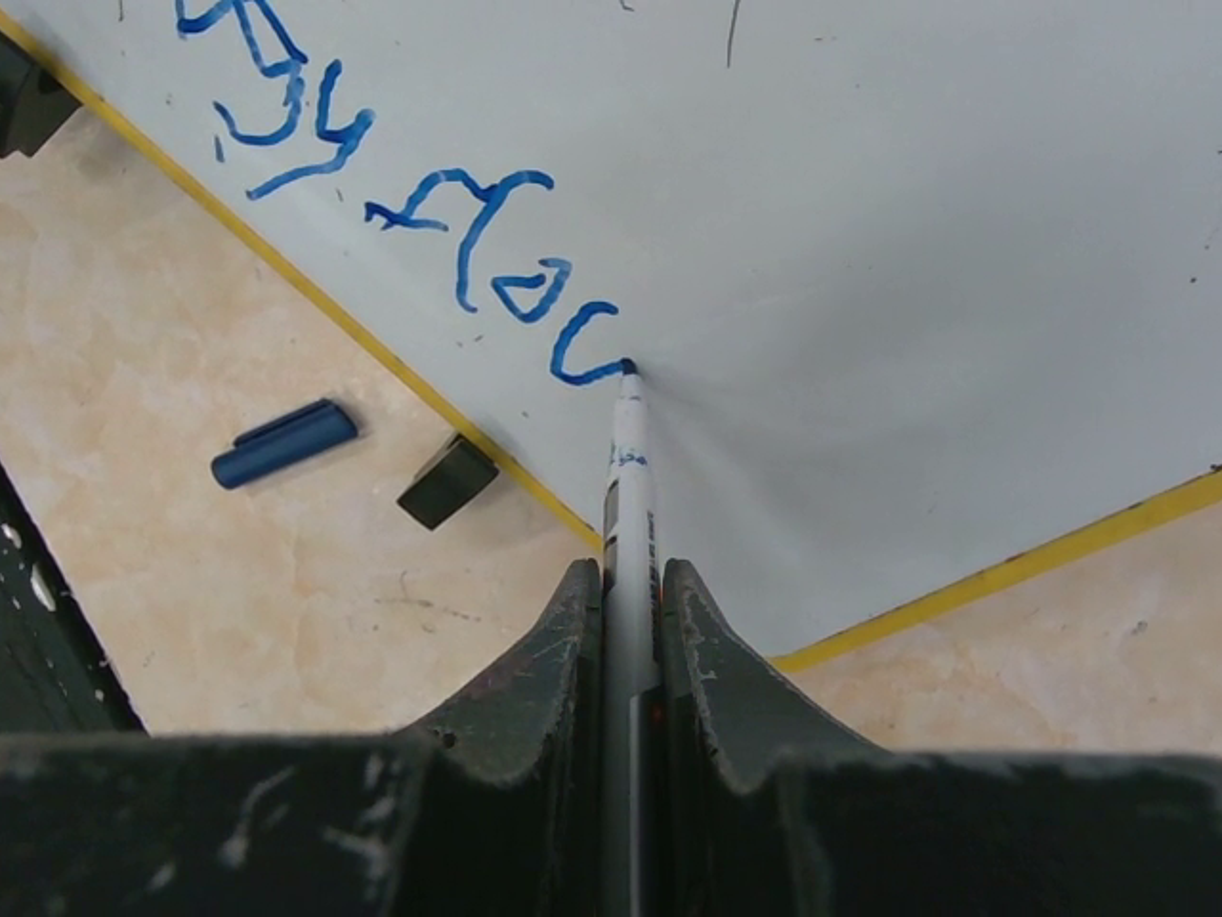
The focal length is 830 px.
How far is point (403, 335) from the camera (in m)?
0.21
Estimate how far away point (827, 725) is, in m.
0.08
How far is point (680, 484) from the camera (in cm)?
19.8
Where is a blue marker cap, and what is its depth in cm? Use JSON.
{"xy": [285, 442], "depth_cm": 23.7}
